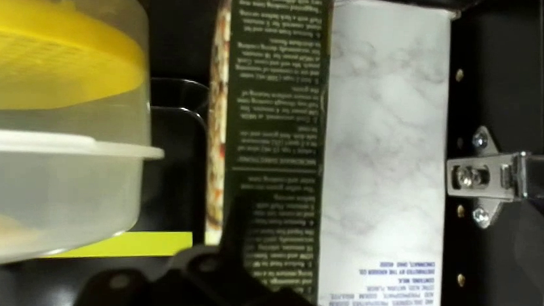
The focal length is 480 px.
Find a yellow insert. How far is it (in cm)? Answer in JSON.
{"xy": [10, 57], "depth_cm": 16.7}
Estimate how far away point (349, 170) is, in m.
0.200
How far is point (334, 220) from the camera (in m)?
0.200
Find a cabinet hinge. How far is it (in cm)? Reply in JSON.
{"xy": [482, 178], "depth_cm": 17.8}
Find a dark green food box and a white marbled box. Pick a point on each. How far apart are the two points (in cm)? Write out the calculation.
Dark green food box: pixel (279, 116), depth ≈ 16.8 cm
White marbled box: pixel (388, 122), depth ≈ 20.3 cm
Offset in the image plane ≈ 4.5 cm
Depth offset = 20.3 - 16.8 = 3.5 cm
Distance = √(offset in the image plane² + depth offset²) = √(4.5² + 3.5²) = 5.7 cm
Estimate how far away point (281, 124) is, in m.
0.168
